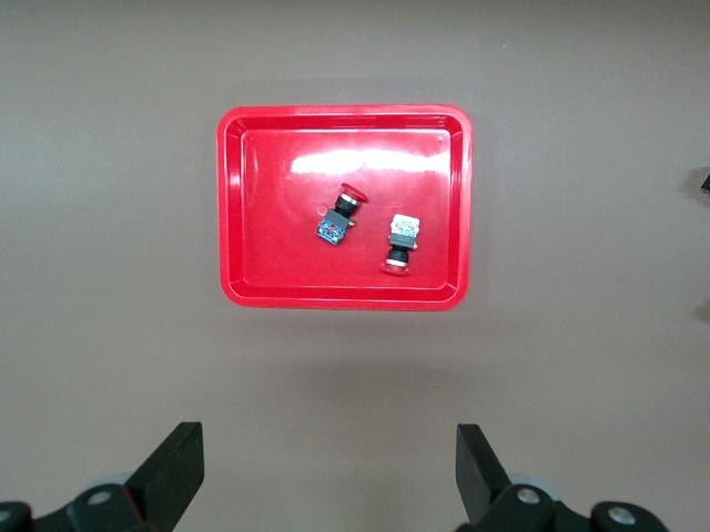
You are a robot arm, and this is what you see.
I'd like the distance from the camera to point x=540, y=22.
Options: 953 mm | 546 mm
546 mm
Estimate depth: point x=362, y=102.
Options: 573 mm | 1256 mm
573 mm
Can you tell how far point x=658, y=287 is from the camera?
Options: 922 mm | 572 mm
572 mm
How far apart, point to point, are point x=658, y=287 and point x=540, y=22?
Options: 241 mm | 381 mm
381 mm
